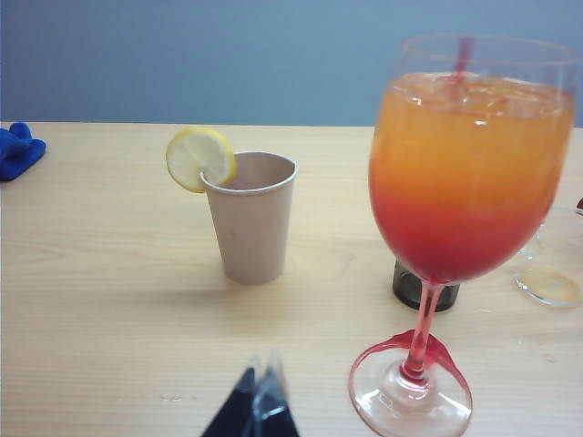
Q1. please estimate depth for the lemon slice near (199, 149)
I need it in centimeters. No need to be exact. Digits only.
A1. 32

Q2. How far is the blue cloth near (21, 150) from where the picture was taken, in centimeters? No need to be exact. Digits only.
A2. 53

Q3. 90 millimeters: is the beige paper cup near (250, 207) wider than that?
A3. no

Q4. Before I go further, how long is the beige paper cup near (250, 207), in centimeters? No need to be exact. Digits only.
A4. 11

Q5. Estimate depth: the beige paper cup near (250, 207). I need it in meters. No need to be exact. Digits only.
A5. 0.30

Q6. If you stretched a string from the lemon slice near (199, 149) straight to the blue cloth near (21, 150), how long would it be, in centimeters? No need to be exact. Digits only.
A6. 35

